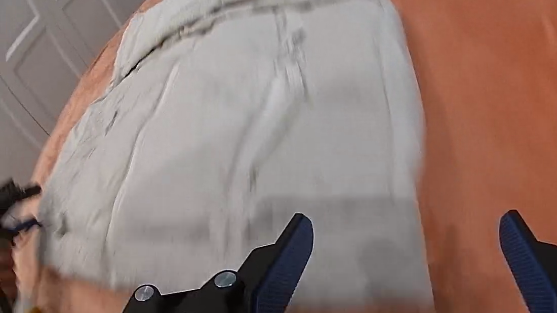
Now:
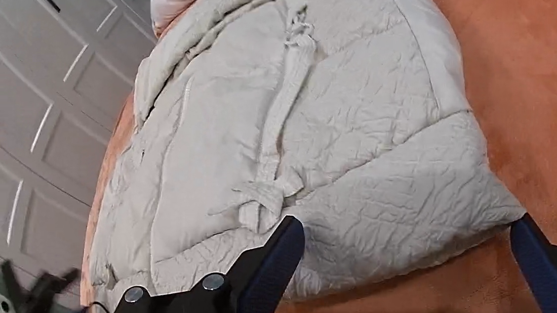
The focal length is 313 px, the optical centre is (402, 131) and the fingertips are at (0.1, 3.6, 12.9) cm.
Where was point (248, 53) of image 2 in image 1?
[238, 61]
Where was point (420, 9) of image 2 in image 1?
[401, 87]
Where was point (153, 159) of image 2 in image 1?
[127, 129]
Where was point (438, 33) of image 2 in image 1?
[408, 119]
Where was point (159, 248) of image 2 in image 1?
[122, 222]
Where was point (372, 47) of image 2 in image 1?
[350, 108]
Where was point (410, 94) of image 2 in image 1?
[371, 168]
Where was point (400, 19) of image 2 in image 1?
[381, 90]
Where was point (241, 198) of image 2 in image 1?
[211, 209]
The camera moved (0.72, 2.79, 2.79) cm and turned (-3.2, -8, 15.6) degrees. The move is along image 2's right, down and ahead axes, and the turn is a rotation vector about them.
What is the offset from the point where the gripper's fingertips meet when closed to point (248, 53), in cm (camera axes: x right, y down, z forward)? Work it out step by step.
In image 1: (238, 61)
Lens distortion: too large to triangulate
Estimated depth: about 22.9 cm
Right of the camera: about -12.7 cm
Down from the camera: about -6.5 cm
From the fingertips = (right, down, depth) - fingertips = (-12.7, -6.5, 22.9) - (0.1, 3.6, 12.9) = (-12.8, -10.1, 10.0) cm
Between the fingers? no
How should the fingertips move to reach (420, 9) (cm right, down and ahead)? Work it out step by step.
In image 1: (401, 87)
Lens distortion: too large to triangulate
Estimated depth: about 17.4 cm
Right of the camera: about 1.0 cm
Down from the camera: about -7.2 cm
From the fingertips = (right, down, depth) - fingertips = (1.0, -7.2, 17.4) - (0.1, 3.6, 12.9) = (0.9, -10.8, 4.5) cm
Between the fingers? no
